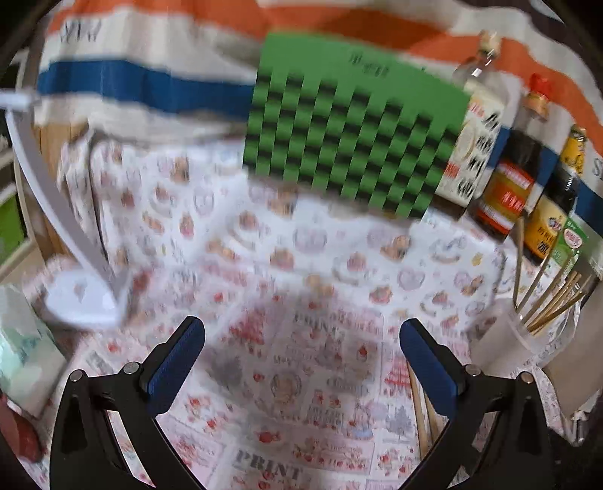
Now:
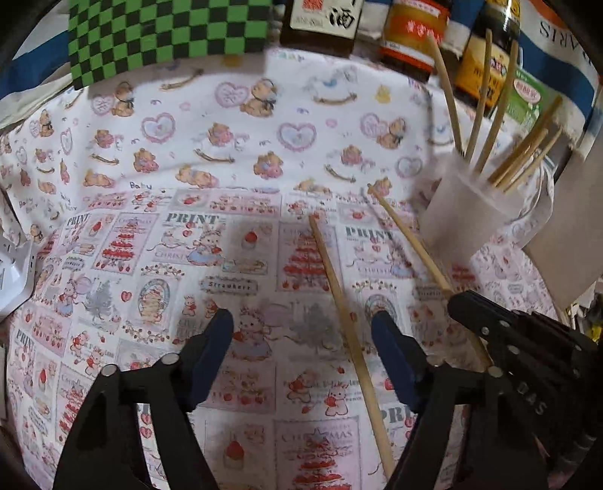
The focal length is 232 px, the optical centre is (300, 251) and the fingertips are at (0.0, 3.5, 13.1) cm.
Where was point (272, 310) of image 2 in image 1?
[375, 408]
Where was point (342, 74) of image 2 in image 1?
[457, 241]
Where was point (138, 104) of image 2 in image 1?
[299, 213]
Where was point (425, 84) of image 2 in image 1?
[503, 246]
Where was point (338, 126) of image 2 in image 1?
[440, 277]
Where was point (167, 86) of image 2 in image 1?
[333, 212]
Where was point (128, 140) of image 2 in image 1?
[274, 235]
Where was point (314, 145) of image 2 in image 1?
[419, 288]
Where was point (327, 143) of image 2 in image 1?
[428, 287]
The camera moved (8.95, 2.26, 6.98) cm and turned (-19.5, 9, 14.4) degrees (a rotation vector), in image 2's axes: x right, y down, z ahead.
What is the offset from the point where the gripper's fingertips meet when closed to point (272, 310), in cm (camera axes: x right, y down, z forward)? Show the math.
In image 1: (375, 408)
Lens distortion: too large to triangulate
Estimated depth ≈ 16.0 cm
Right of the camera = (x − centre x) × depth ÷ focal length = (272 − 300) × 16.0 ÷ 232 = -1.9 cm
Down from the camera = (y − centre y) × depth ÷ focal length = (310 − 251) × 16.0 ÷ 232 = 4.1 cm
Offset = (right, down, depth) − fingertips = (-1.9, 4.1, 16.0) − (0.0, 3.5, 13.1) = (-1.9, 0.6, 2.9) cm
Between the fingers? no
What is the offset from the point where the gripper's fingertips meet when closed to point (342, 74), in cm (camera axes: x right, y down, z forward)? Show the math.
In image 1: (457, 241)
Lens distortion: too large to triangulate
Estimated depth ≈ 14.9 cm
Right of the camera ≈ 3.5 cm
Down from the camera ≈ -14.8 cm
Offset = (right, down, depth) − fingertips = (3.5, -14.8, 14.9) − (0.0, 3.5, 13.1) = (3.5, -18.3, 1.8) cm
Between the fingers? no
